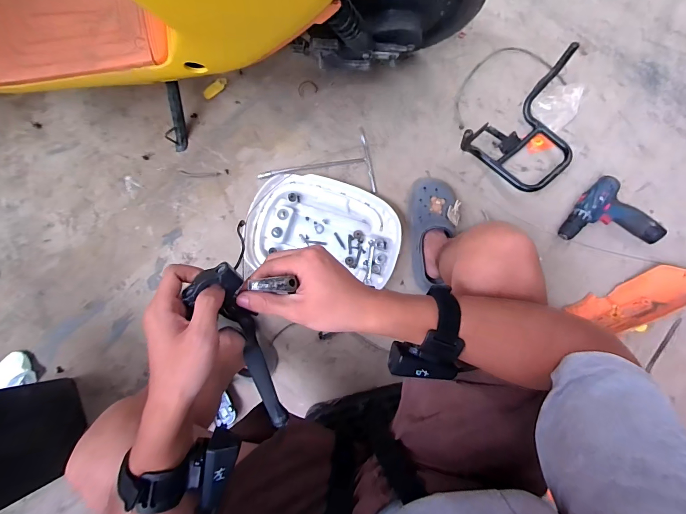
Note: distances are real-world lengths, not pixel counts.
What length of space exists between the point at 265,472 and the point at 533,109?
3.218 ft

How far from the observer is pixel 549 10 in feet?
3.03

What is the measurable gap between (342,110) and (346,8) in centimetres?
32.6

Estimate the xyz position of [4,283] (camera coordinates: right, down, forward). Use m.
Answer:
(-0.754, 0.060, 0.768)

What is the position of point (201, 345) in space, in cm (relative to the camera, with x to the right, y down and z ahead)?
(-11.8, 7.4, 28.7)

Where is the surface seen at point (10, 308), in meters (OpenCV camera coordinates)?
(-0.731, 0.113, 0.757)

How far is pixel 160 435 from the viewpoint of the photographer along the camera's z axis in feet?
0.97

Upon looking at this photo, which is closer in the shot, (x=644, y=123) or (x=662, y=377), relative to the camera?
(x=662, y=377)

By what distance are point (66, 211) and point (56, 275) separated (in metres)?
0.15

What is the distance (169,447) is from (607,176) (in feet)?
3.33

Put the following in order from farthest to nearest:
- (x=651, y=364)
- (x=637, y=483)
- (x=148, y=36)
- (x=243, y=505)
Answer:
(x=651, y=364) > (x=148, y=36) > (x=243, y=505) > (x=637, y=483)

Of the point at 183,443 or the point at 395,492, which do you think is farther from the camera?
the point at 395,492

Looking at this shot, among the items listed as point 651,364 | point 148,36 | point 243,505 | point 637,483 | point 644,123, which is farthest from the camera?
point 644,123

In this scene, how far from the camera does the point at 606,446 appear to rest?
0.23 meters

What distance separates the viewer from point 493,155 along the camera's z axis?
863 millimetres

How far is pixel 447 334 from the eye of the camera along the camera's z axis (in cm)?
32.3

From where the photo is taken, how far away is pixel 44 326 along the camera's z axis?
0.77 meters

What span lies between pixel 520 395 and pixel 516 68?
34.33 inches

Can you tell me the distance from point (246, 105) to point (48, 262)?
1.913 ft

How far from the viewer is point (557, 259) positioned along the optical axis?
82.3 cm

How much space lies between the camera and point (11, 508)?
0.73 meters

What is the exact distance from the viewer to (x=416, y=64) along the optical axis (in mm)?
893

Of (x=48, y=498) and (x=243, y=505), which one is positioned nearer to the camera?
(x=243, y=505)
